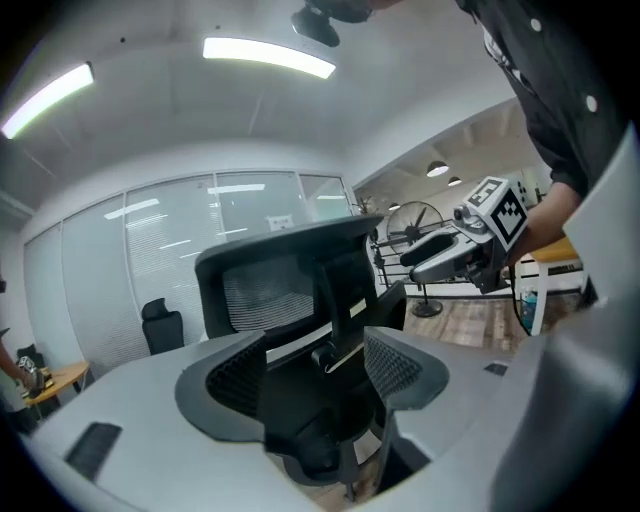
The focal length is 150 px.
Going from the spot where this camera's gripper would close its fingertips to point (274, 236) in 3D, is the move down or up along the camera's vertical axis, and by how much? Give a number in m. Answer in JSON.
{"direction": "up", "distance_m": 0.071}

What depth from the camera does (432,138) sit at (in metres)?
1.32

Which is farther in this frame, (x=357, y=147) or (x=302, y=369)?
(x=357, y=147)

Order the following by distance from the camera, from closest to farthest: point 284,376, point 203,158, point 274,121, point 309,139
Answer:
point 284,376, point 203,158, point 274,121, point 309,139

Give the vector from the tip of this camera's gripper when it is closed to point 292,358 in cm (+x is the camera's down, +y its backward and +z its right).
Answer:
(7.4, -5.4, -4.1)

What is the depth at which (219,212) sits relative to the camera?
4.492 ft

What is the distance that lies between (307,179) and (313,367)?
227.6 cm

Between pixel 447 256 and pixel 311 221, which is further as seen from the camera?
pixel 311 221

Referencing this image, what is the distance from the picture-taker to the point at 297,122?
1919mm

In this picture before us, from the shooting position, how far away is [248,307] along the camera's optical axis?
18.3 cm

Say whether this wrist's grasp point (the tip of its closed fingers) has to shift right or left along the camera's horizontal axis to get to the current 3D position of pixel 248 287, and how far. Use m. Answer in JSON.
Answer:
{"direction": "left", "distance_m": 0.097}

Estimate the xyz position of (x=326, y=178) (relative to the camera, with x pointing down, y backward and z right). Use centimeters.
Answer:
(-124.8, -224.8, 11.4)

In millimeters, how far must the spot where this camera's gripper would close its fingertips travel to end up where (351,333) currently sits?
84

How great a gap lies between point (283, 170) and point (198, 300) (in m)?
1.81

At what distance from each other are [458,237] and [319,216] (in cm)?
202.8

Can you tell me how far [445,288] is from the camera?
69.61 inches

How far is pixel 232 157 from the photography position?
146.0cm

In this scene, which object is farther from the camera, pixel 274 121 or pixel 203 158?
pixel 274 121

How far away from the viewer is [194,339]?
3.593 ft

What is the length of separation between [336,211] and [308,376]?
232.9 cm

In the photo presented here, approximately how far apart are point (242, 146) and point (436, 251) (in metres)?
2.24

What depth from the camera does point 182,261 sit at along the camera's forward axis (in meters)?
1.14

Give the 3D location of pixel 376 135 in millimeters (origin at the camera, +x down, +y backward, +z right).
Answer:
(-1869, -1873, 881)

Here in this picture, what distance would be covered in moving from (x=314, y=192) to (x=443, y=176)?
229.2cm

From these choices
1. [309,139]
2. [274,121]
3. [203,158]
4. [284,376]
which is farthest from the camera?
[309,139]

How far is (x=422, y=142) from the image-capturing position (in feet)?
4.70

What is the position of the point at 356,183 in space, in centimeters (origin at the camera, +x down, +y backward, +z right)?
(-123.6, -236.4, 62.8)
